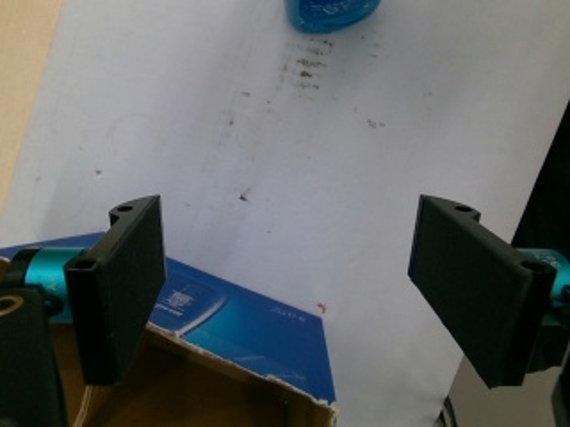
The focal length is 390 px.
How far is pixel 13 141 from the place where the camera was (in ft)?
1.34

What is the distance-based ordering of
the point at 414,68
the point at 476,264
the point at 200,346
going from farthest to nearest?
1. the point at 414,68
2. the point at 200,346
3. the point at 476,264

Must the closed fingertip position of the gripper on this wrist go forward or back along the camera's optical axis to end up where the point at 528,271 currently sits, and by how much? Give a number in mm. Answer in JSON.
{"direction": "back", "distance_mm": 37}

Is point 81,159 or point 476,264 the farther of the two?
point 81,159

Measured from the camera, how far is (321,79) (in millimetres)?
380

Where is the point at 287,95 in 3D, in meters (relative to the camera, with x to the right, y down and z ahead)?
(0.002, -0.116, 0.381)

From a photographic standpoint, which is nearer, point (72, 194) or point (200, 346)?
point (200, 346)

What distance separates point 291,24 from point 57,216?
312 mm

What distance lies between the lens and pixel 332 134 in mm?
383

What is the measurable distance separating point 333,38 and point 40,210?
0.35 m

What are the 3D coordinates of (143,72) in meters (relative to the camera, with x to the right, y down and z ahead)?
(-0.145, -0.144, 0.383)

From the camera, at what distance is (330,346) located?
39.4 cm

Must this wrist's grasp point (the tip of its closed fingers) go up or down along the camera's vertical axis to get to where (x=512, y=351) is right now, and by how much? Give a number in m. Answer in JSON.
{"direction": "down", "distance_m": 0.020}

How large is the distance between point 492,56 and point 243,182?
26.4 centimetres

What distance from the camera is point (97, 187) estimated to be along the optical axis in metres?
0.39

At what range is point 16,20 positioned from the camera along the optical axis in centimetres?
40.1

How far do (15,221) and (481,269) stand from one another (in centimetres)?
45.6

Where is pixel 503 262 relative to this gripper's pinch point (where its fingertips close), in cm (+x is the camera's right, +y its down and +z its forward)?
(4.3, 0.2, -3.3)

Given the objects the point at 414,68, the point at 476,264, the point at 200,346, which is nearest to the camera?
the point at 476,264

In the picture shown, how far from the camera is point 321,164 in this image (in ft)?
1.26

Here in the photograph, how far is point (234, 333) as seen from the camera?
10.86 inches

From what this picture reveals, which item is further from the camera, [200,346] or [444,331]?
[444,331]

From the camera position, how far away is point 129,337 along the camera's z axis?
8.2 centimetres

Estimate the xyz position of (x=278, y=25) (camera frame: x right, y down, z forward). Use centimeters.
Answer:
(-0.7, -18.4, 37.8)

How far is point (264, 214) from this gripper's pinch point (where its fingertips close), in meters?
0.28

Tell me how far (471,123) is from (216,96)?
247 millimetres

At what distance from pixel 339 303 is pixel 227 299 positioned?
118mm
